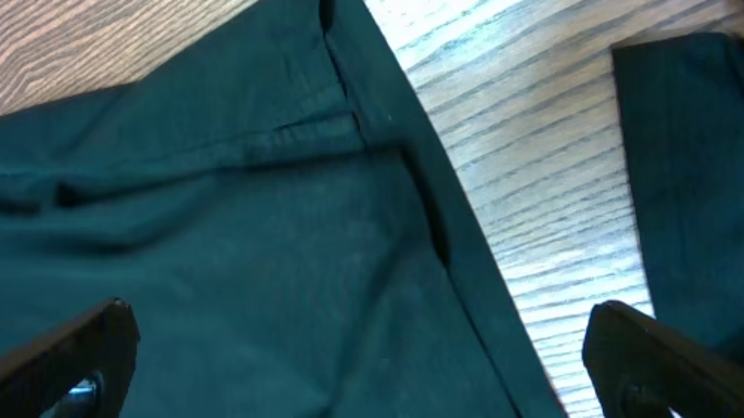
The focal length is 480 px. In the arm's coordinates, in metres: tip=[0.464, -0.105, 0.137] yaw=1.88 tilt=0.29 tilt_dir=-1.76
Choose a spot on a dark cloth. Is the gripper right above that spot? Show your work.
Dark cloth: at (226, 192)
Going straight down, the gripper lands at: (439, 140)
Offset right in the picture ≈ -0.113 m
Offset up in the picture ≈ -0.037 m
Picture right, in the arm's axes = (cos(yaw), sin(yaw)) = (cos(1.88), sin(1.88)) = (-0.304, 0.953)
Picture up, in the arm's axes = (-sin(yaw), cos(yaw)) = (-0.953, -0.304)
Move = offset right · picture right + offset up · picture up = -0.113 · (-0.304, 0.953) + (-0.037) · (-0.953, -0.304) = (0.070, -0.096) m
Target = tip + move = (0.464, -0.105) + (0.070, -0.096) = (0.534, -0.201) m
Length of the move = √(0.070² + (-0.096)²) = 0.119 m
Lined up (within 0.02 m)? 0.119 ≥ 0.02, so no
